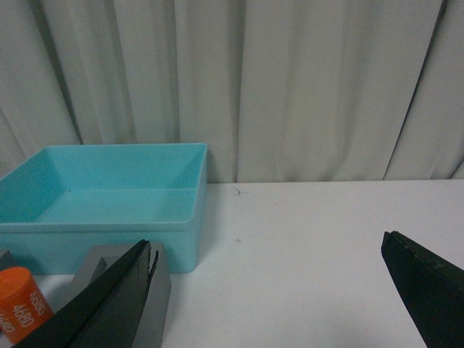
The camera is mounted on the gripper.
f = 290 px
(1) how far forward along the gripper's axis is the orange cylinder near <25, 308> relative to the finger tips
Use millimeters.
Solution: It's 119 millimeters.
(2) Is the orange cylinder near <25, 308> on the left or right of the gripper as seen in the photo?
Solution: Left!
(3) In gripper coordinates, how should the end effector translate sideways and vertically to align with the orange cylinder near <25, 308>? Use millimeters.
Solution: Go 231 millimeters left and 206 millimeters down.
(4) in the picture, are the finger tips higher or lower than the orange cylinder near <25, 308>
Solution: The finger tips are higher in the picture.
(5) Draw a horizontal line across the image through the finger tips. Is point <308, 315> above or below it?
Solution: Point <308, 315> appears below the finger tips in the image.
